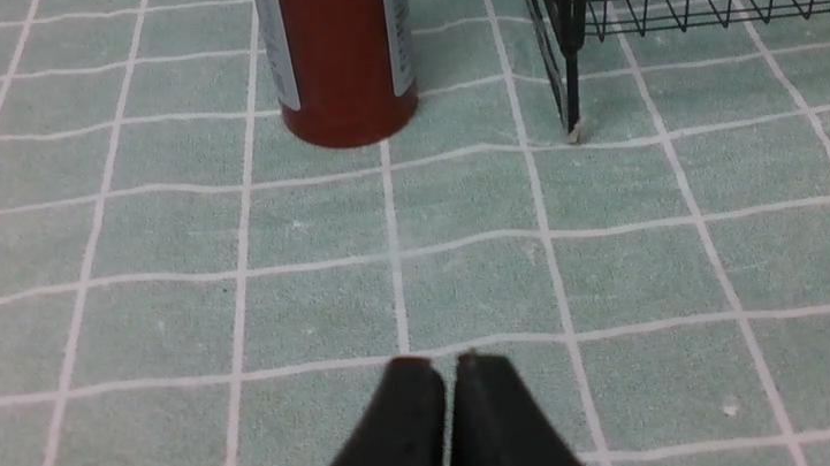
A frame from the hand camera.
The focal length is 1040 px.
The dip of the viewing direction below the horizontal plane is 45°.
